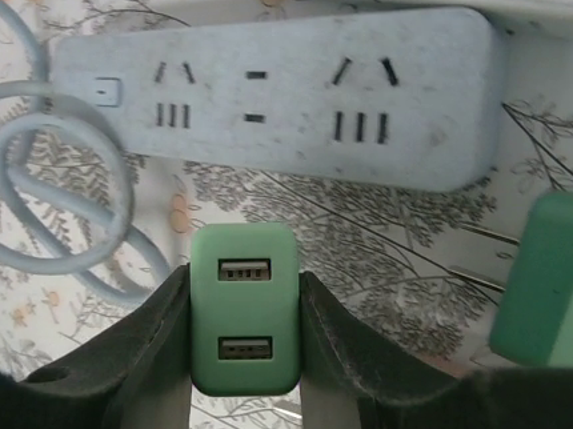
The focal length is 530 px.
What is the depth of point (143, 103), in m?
0.188
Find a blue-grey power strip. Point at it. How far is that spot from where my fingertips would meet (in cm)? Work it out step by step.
Where the fingertips would meet: pixel (247, 282), depth ≈ 14.9 cm
Blue-grey power strip: pixel (277, 117), depth ≈ 15.4 cm
Forward = object depth - fingertip depth = 15.4 - 14.9 = 0.5 cm
Right of the fingertips ≈ 0.9 cm
Down from the fingertips ≈ -4.8 cm
Distance = √(forward² + right² + down²) = √(0.5² + 0.9² + (-4.8)²) = 4.9 cm
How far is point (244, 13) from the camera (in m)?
0.192
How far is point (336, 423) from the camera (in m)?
0.084
